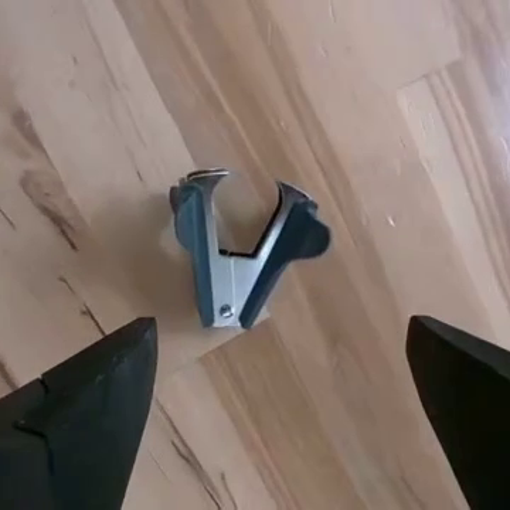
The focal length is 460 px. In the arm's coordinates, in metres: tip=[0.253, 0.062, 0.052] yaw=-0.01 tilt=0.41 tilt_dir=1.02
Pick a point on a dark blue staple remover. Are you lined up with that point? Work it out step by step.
Dark blue staple remover: pixel (238, 267)
Where the gripper would land: (244, 306)
Error right in the image: about -0.002 m
Error up in the image: about 0.014 m
Image right, in the arm's axes = (cos(yaw), sin(yaw)) = (cos(-0.01), sin(-0.01)) = (1.000, -0.010)
Image up, in the arm's axes = (-sin(yaw), cos(yaw)) = (0.010, 1.000)
Move = error right * image right + error up * image up = -0.002 * (1.000, -0.010) + 0.014 * (0.010, 1.000) = (-0.002, 0.014) m
New position = tip + move = (0.253, 0.062) + (-0.002, 0.014) = (0.251, 0.076) m
Length of the move = sqrt((-0.002)^2 + 0.014^2) = 0.014 m
Lined up (within 0.02 m)? 0.014 < 0.02, so yes
